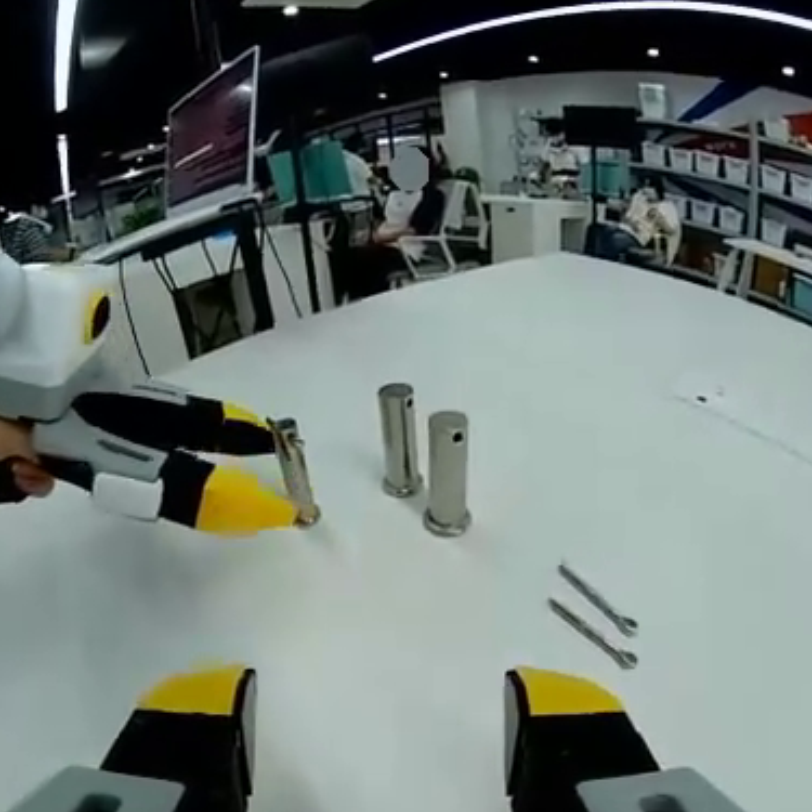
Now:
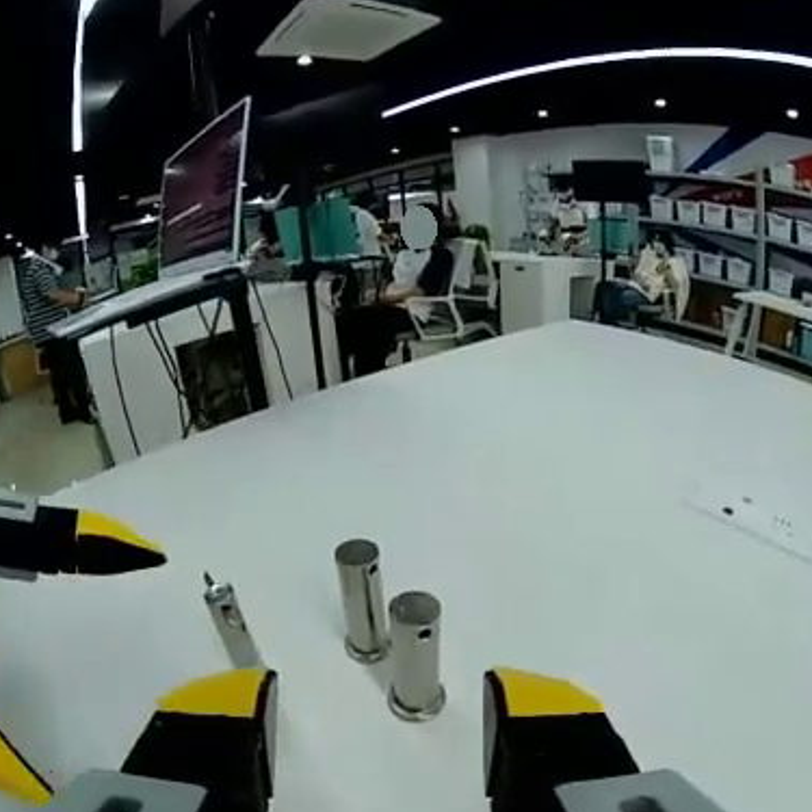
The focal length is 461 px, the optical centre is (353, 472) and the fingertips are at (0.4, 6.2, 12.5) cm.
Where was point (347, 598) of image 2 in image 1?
[387, 445]
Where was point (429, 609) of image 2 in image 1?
[459, 423]
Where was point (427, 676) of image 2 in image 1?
[458, 492]
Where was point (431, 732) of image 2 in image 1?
[462, 547]
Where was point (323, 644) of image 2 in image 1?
[362, 488]
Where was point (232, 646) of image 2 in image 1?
[289, 476]
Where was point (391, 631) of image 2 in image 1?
[425, 460]
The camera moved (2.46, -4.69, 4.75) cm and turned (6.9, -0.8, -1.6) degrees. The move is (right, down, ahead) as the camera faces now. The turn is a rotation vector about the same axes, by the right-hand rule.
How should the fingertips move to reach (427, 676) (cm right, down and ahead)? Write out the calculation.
In image 1: (458, 492)
Lens distortion: too large to triangulate
Depth ~ 17.2 cm
Right of the camera ~ 3.0 cm
Down from the camera ~ 8.3 cm
From the fingertips = (right, down, depth) - fingertips = (3.0, 8.3, 17.2) - (0.4, 6.2, 12.5) = (2.6, 2.1, 4.7) cm
If I closed now, would that point be between the fingertips? no
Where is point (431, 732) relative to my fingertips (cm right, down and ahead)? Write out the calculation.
In image 1: (462, 547)
Lens distortion: too large to triangulate
Depth ~ 17.6 cm
Right of the camera ~ 3.4 cm
Down from the camera ~ 11.4 cm
From the fingertips = (right, down, depth) - fingertips = (3.4, 11.4, 17.6) - (0.4, 6.2, 12.5) = (3.0, 5.2, 5.1) cm
If I closed now, would that point be between the fingertips? no
